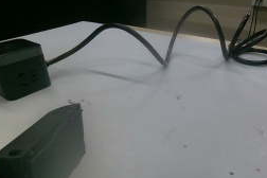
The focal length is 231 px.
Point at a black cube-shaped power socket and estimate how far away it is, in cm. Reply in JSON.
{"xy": [14, 69], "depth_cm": 26.9}
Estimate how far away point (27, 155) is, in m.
0.056
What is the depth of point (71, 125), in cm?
7.5
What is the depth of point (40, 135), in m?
0.064
